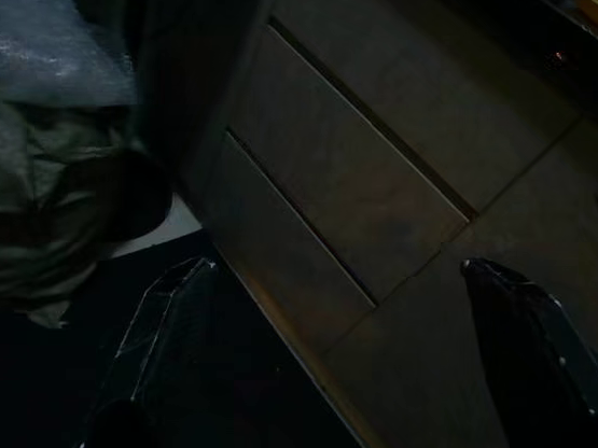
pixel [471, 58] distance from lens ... 0.52 meters
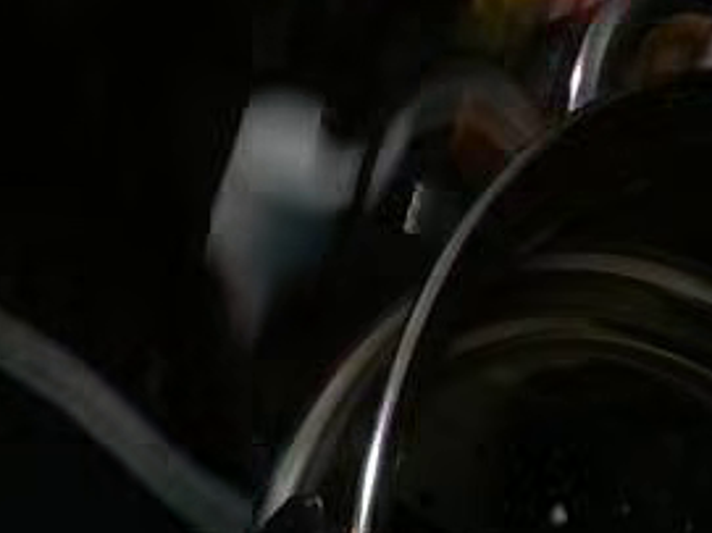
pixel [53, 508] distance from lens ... 0.26 meters
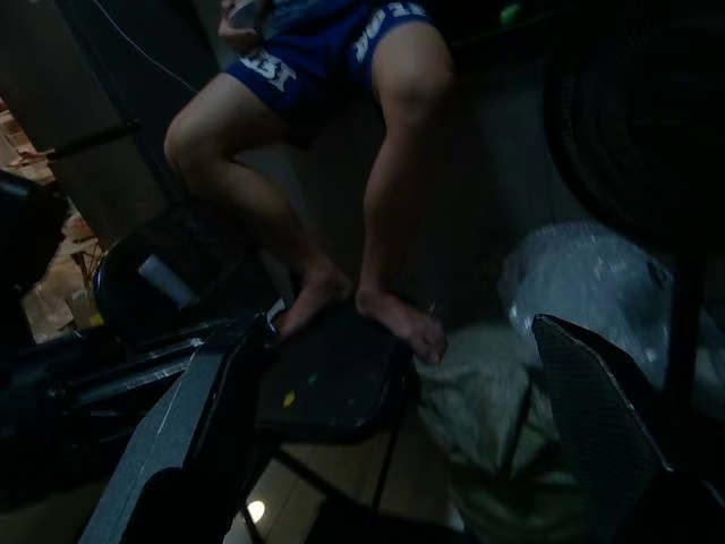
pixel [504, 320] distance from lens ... 0.83 meters
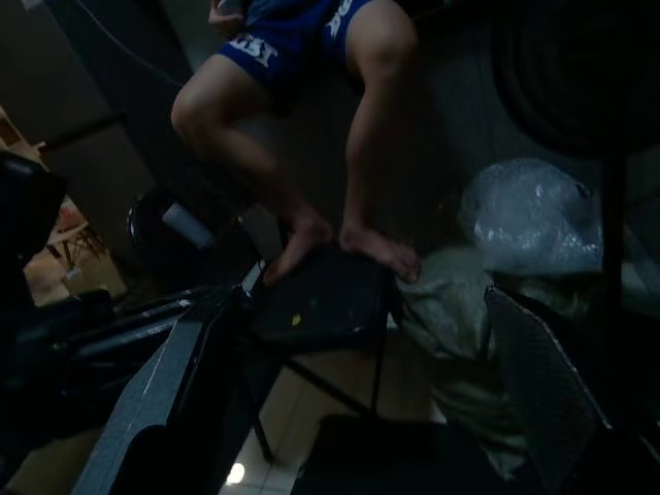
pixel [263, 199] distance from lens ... 1.00 meters
